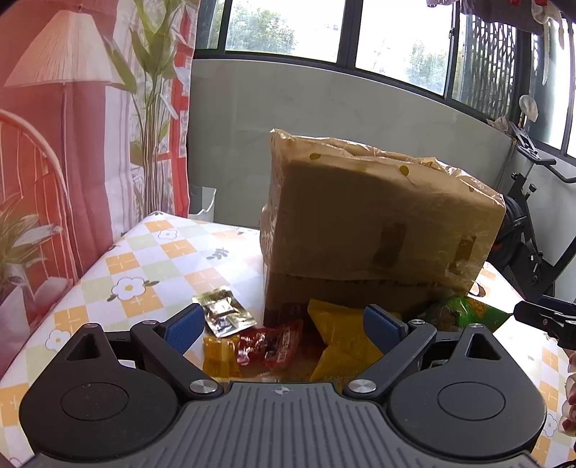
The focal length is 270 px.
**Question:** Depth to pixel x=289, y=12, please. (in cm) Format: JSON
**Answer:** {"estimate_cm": 113.2}

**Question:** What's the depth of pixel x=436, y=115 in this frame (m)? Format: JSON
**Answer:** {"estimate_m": 1.307}

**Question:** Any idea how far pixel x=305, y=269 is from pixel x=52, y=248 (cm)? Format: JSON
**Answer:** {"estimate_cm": 38.2}

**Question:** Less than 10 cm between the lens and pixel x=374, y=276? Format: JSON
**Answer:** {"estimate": false}

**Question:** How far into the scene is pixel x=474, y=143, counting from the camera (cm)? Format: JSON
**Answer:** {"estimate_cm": 137.4}

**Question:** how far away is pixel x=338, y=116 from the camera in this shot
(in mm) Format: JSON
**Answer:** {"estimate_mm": 1330}

